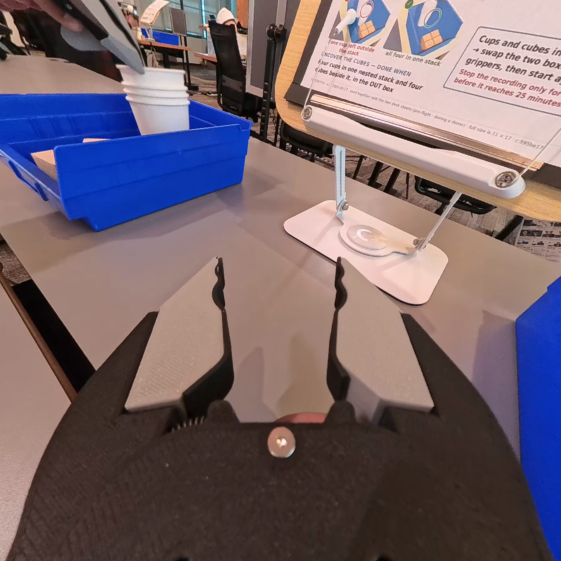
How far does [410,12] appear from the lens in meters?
0.206

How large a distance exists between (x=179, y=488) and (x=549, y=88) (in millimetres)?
303

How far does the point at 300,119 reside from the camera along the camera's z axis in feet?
0.912

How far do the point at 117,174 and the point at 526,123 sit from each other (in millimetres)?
387

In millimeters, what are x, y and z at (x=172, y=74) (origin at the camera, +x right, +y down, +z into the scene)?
(-149, -284, 324)

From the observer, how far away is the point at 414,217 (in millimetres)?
458

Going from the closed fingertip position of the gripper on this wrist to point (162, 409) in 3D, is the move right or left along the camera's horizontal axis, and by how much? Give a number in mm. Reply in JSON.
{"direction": "left", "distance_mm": 30}

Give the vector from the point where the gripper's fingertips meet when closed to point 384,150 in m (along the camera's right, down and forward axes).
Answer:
(0.097, -0.107, 0.068)

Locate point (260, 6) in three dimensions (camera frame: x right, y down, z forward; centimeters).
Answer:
(-5.4, -74.2, 63.7)

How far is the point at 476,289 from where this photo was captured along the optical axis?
0.325 meters

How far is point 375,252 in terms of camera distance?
33.8 cm

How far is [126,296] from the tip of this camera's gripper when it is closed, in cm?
17.7

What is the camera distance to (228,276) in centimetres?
27.5

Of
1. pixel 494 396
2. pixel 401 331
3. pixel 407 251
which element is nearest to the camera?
pixel 401 331

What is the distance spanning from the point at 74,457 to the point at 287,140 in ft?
7.545

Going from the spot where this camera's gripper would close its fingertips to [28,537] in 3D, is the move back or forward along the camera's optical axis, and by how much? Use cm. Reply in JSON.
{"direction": "back", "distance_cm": 11.2}

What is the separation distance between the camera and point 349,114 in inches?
9.53

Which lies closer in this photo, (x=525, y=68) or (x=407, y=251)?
(x=525, y=68)

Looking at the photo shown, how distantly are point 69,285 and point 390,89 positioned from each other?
363 mm

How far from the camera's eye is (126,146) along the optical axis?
263 mm

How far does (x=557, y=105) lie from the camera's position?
6.61 inches

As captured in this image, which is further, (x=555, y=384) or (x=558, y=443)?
(x=555, y=384)

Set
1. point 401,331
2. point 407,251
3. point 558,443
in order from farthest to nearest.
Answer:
point 407,251 > point 558,443 > point 401,331

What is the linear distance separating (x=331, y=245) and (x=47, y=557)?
0.340 meters

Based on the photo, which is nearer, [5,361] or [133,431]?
[133,431]

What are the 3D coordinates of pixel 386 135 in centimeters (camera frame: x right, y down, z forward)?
(9.6, -13.1, 21.4)

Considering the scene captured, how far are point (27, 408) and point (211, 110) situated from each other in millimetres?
481
